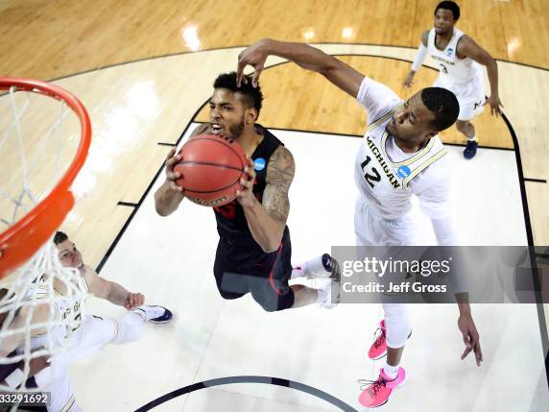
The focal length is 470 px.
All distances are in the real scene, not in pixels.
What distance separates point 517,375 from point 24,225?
8.95ft

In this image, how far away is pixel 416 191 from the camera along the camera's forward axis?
2.29 meters

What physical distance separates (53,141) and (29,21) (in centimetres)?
335

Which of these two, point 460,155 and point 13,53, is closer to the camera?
point 460,155

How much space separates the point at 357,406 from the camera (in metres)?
2.67

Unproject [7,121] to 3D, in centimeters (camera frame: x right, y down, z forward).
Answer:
(-283, -89, 499)

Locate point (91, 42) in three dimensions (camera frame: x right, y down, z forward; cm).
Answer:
(-246, -220, 634)

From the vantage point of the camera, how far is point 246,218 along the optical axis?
2.21 m

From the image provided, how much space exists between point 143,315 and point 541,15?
646 centimetres

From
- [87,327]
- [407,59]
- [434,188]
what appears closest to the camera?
[434,188]

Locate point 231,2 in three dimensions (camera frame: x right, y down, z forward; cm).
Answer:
(-66, -313, 722)

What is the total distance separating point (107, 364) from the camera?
2958mm

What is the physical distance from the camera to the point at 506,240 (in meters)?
3.50

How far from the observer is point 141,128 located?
4785mm

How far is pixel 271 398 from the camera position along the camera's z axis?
2.73 metres

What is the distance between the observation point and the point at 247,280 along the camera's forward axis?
268 cm

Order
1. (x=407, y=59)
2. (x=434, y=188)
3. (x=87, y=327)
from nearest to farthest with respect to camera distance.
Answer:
(x=434, y=188)
(x=87, y=327)
(x=407, y=59)

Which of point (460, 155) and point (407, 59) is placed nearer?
point (460, 155)

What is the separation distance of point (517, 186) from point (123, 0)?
644cm

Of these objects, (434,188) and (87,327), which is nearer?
(434,188)

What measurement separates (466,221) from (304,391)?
1.87 metres

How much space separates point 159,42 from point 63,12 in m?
2.03

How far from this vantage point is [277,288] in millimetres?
2742
